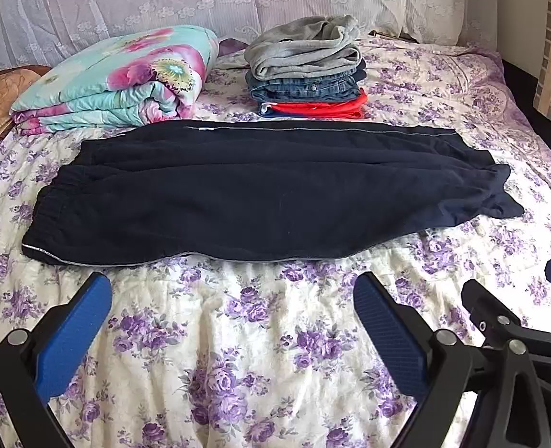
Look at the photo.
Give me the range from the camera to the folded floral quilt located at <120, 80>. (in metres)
0.437 meters.

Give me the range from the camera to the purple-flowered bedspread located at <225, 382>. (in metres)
0.202 meters.

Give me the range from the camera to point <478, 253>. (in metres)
0.314 meters.

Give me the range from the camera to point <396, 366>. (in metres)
0.080 meters.

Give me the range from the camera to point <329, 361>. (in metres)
0.229 meters.

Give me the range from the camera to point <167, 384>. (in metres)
0.190 meters.

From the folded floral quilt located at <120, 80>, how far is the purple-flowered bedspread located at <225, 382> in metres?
0.511 meters.

